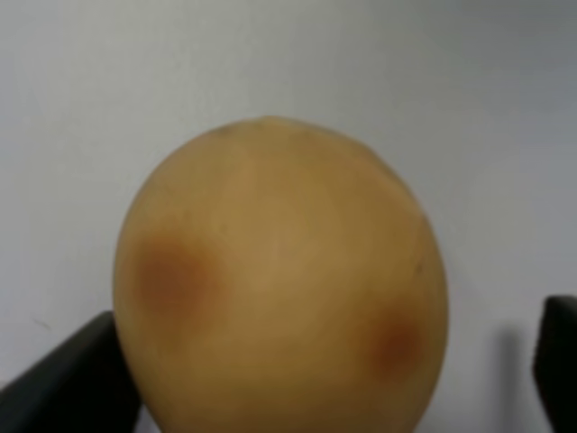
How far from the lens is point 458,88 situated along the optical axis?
134mm

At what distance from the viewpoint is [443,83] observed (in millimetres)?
134

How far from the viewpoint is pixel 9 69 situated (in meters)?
0.138

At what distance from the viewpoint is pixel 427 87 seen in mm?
134

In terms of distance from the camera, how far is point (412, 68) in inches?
5.27

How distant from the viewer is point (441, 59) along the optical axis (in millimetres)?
134
